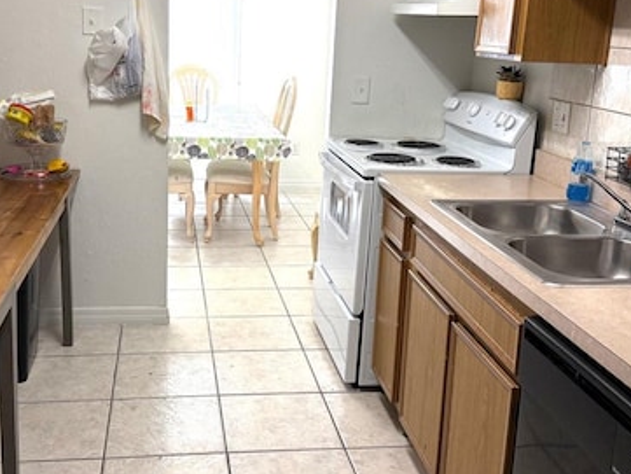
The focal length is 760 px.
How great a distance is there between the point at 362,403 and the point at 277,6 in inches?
154

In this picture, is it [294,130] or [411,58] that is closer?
[411,58]

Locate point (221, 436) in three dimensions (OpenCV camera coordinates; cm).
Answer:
(-32, 68, 259)

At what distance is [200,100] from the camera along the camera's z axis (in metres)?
5.72

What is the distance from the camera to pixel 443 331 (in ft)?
7.01

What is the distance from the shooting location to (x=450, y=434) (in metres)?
2.10

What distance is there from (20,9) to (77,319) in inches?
54.0

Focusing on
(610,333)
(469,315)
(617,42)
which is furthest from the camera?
(617,42)

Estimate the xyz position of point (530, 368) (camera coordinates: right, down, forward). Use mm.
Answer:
(443, 270, 1617)

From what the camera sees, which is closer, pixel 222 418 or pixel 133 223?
pixel 222 418

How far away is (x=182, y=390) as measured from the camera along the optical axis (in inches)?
113

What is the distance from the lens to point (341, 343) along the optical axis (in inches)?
118

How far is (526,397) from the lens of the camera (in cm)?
164

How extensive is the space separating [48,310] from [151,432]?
1045 millimetres

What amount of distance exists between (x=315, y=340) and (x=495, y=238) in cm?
160

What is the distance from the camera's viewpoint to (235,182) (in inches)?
183

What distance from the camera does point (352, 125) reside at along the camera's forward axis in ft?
10.8

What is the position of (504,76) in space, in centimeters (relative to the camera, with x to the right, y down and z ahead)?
(72, -62, 293)

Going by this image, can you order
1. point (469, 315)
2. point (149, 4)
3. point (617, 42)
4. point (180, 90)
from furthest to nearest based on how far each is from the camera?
point (180, 90), point (149, 4), point (617, 42), point (469, 315)

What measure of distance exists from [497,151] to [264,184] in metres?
2.25

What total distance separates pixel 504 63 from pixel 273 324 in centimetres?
154

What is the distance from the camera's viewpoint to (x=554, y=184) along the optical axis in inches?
105
